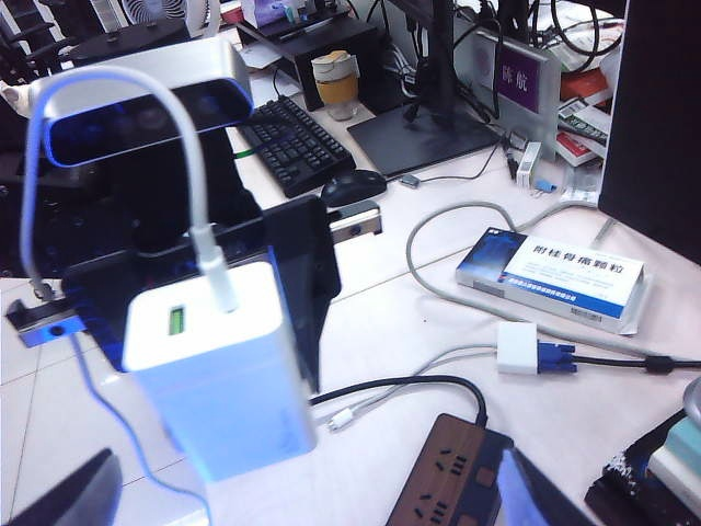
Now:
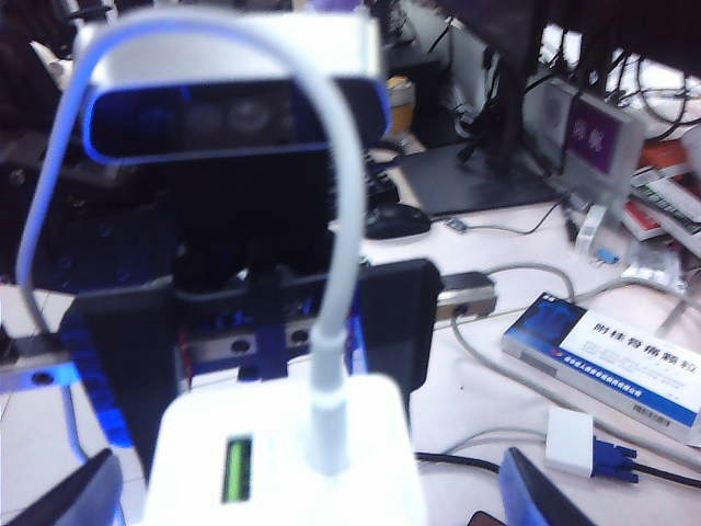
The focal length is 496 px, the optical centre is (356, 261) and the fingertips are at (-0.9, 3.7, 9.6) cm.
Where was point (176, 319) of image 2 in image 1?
[143, 272]
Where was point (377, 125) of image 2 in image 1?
[245, 109]
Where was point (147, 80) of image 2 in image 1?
[81, 108]
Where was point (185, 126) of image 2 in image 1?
[113, 133]
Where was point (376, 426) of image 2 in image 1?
[260, 292]
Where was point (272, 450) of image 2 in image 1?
[196, 309]
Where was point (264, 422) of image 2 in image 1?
[190, 297]
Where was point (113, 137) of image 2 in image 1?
[67, 151]
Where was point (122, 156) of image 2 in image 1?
[76, 162]
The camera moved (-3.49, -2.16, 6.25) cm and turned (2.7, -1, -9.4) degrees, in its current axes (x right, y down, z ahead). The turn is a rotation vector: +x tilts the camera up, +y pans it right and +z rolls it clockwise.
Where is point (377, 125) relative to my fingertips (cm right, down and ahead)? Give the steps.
In image 1: (245, 109)
Lens distortion: small
With the camera's turn undone = (245, 109) rotated by (-2.7, 1, 9.4) degrees = (279, 120)
Shift in x = 279 - 377 = -98 px
Pixels from centre = 279 - 356 = -77 px
Depth = (focal length · move right - pixels from centre · move ahead) / shift = (496 · (-3.49) - (-77) · 6.25) / (-98) = (-1731.04 - (-481.25)) / (-98) = -1249.79 / (-98) = 12.8 cm
Right of the camera = (x - centre x) · depth / focal length = (377 - 356) · 12.8 / 496 = 0.5 cm
Down from the camera = (y - centre y) · depth / focal length = (125 - 261) · 12.8 / 496 = -3.5 cm
Offset = (right, down, depth) - fingertips = (0.5, -3.5, 12.8) - (-0.9, 3.7, 9.6) = (1.4, -7.2, 3.2) cm
Between the fingers? no
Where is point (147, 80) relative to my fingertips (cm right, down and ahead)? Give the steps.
In image 1: (81, 108)
Lens distortion: small
With the camera's turn undone = (81, 108) rotated by (-2.7, 1, 9.4) degrees = (122, 94)
Shift in x = 122 - 147 = -25 px
Pixels from centre = 122 - 356 = -234 px
Depth = (focal length · move right - pixels from centre · move ahead) / shift = (496 · (-3.49) - (-234) · 6.25) / (-25) = (-1731.04 - (-1462.5)) / (-25) = -268.54 / (-25) = 10.7 cm
Right of the camera = (x - centre x) · depth / focal length = (147 - 356) · 10.7 / 496 = -4.5 cm
Down from the camera = (y - centre y) · depth / focal length = (80 - 261) · 10.7 / 496 = -3.9 cm
Offset = (right, down, depth) - fingertips = (-4.5, -3.9, 10.7) - (-0.9, 3.7, 9.6) = (-3.6, -7.6, 1.1) cm
Between the fingers? no
